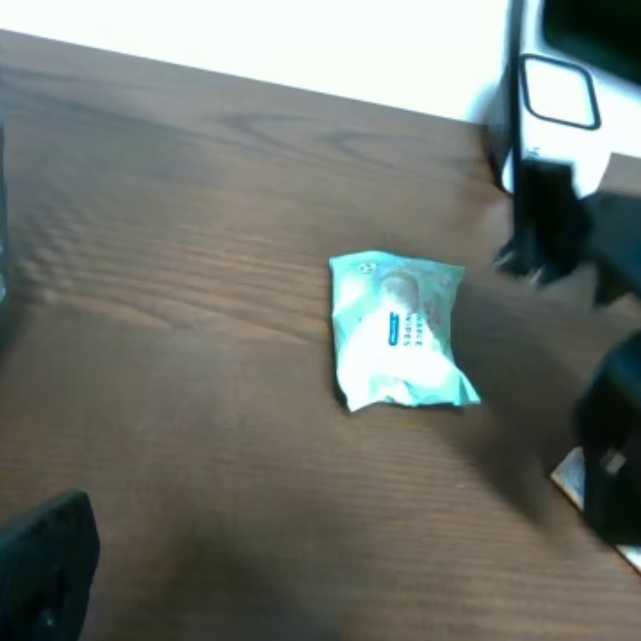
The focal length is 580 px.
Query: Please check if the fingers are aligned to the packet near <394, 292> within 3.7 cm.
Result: No.
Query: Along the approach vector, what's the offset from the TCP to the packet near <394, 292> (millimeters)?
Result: 221 mm.
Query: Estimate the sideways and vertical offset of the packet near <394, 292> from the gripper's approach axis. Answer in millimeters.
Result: Right 14 mm / down 53 mm.
